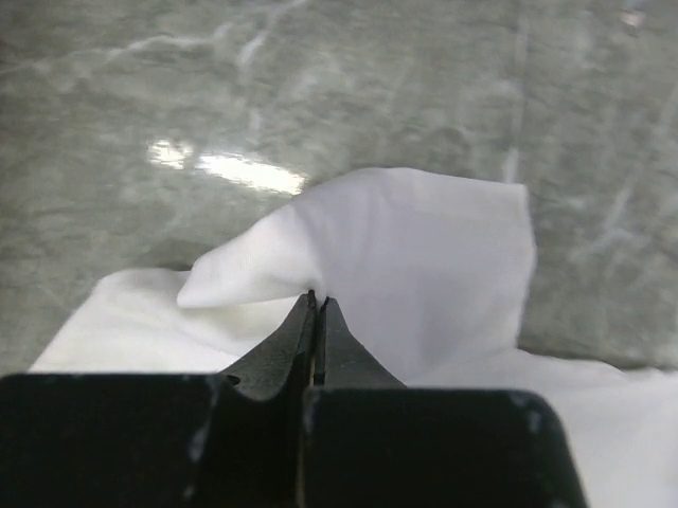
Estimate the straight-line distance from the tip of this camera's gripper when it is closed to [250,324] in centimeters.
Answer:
6.9

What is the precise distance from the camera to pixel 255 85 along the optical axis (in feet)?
0.663

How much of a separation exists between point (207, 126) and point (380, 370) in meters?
0.166

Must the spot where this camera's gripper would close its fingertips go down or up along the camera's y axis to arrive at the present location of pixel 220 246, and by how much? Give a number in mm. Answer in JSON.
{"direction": "up", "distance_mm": 23}

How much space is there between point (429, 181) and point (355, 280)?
61 mm

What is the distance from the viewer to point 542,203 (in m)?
0.213

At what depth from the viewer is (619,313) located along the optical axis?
0.222 metres

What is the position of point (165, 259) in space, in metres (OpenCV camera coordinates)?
(-0.089, 0.002, 0.213)

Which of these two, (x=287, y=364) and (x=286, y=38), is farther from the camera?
(x=286, y=38)

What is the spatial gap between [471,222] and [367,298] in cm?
6.5

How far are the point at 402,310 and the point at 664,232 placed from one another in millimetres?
146

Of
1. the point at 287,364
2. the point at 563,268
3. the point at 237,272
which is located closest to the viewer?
the point at 287,364

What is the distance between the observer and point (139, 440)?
0.101ft

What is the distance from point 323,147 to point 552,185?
0.119 meters

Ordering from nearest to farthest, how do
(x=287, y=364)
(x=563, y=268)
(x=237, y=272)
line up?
(x=287, y=364)
(x=237, y=272)
(x=563, y=268)

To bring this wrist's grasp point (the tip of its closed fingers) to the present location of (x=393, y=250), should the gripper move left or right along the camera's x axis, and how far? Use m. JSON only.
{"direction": "right", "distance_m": 0.033}

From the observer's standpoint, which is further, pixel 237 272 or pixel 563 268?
pixel 563 268

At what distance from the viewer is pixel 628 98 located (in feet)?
0.677

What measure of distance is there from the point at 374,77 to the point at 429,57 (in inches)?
1.13

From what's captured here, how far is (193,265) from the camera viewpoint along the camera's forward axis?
0.703ft

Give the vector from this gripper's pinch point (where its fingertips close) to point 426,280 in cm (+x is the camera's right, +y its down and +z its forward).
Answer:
(5.0, -0.5, 5.9)

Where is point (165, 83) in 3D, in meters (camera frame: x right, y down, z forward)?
(-0.084, -0.085, 0.201)

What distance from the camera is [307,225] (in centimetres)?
19.3

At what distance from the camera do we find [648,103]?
0.207 metres

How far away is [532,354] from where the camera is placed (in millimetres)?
223

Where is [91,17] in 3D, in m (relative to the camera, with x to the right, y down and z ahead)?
(-0.118, -0.115, 0.196)
